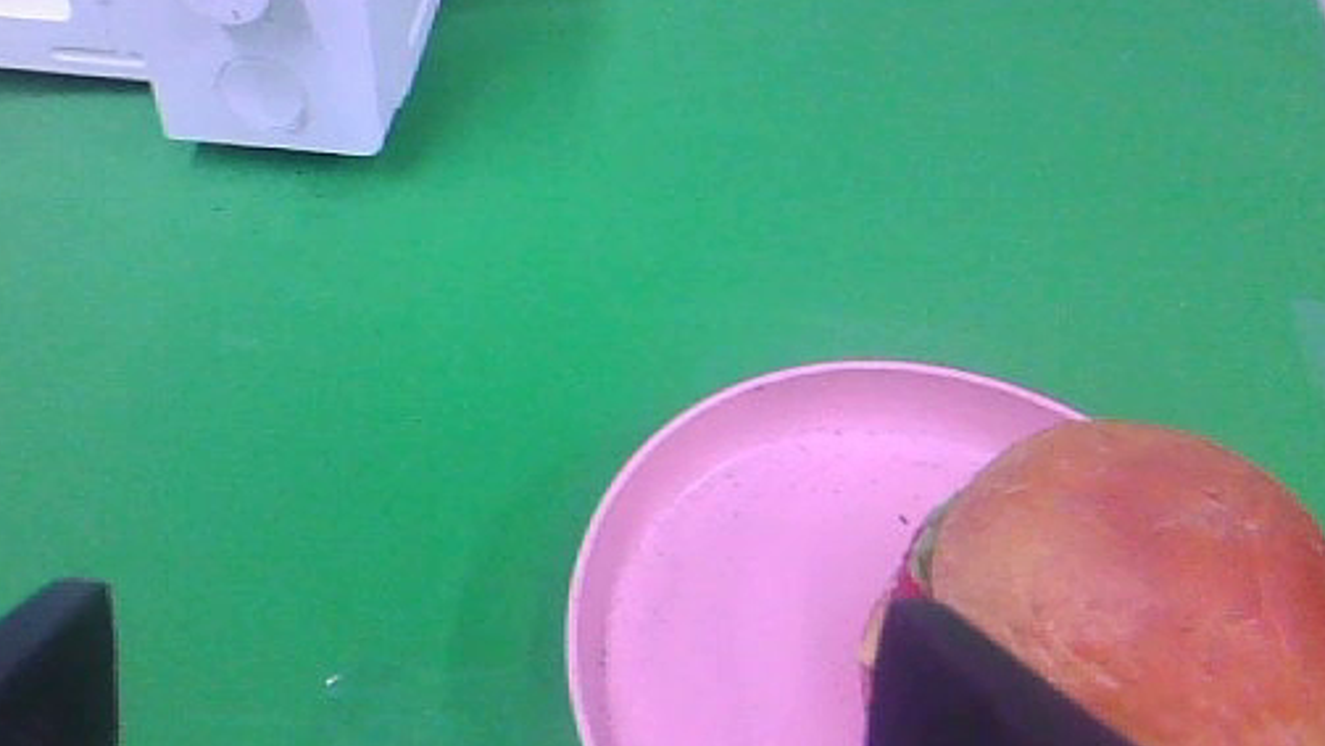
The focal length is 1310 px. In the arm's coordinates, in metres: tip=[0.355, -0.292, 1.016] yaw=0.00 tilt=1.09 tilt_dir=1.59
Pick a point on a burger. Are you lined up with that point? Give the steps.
Burger: pixel (1152, 610)
Going straight down, the gripper lands: below the picture
Gap right in the picture ~ 0.150 m
Gap up in the picture ~ 0.100 m
Picture right, in the arm's axes = (cos(yaw), sin(yaw)) = (cos(0.00), sin(0.00)) = (1.000, 0.000)
Picture up, in the arm's axes = (-sin(yaw), cos(yaw)) = (0.000, 1.000)
Move = gap right * picture right + gap up * picture up = 0.150 * (1.000, 0.000) + 0.100 * (0.000, 1.000) = (0.150, 0.100) m
Goal = tip + move = (0.355, -0.292) + (0.150, 0.100) = (0.505, -0.192) m
Length of the move = sqrt(0.150**2 + 0.100**2) = 0.180 m
Lined up (within 0.02 m)? 0.180 >= 0.02, so no
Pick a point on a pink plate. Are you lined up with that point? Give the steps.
Pink plate: pixel (744, 655)
Going straight down, the gripper lands: below the picture
Gap right in the picture ~ 0.072 m
Gap up in the picture ~ 0.140 m
Picture right, in the arm's axes = (cos(yaw), sin(yaw)) = (cos(0.00), sin(0.00)) = (1.000, 0.000)
Picture up, in the arm's axes = (-sin(yaw), cos(yaw)) = (0.000, 1.000)
Move = gap right * picture right + gap up * picture up = 0.072 * (1.000, 0.000) + 0.140 * (0.000, 1.000) = (0.072, 0.140) m
Goal = tip + move = (0.355, -0.292) + (0.072, 0.140) = (0.427, -0.152) m
Length of the move = sqrt(0.072**2 + 0.140**2) = 0.157 m
Lined up (within 0.02 m)? 0.157 >= 0.02, so no
